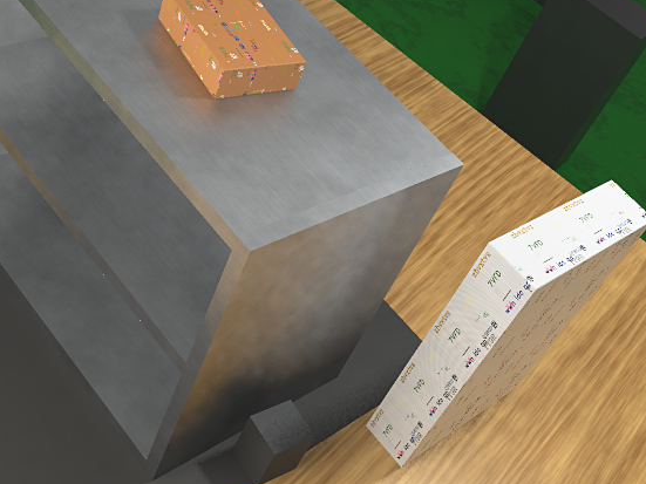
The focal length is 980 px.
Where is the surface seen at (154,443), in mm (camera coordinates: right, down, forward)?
(-140, 167, 823)

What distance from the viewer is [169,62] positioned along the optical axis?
0.744 m

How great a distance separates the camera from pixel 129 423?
0.863 metres

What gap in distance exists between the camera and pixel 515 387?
1056mm

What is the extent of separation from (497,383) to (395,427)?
11.4 cm

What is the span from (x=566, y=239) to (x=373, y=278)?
166 mm

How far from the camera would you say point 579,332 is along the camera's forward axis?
1.158 m

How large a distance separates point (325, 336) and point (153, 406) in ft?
0.542

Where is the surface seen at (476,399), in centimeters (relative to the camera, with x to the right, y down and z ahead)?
(14.8, 15.2, 94.3)

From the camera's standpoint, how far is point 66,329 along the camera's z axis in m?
0.907

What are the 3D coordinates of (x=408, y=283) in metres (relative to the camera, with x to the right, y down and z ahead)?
(0.097, 0.047, 1.117)

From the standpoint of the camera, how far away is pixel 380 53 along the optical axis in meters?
1.415

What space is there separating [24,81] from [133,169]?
13.1cm

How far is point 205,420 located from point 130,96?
280mm

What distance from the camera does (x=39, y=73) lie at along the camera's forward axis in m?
0.907

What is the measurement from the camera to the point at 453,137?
4.385 ft

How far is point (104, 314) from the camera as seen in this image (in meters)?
0.932

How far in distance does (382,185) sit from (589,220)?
0.704 ft
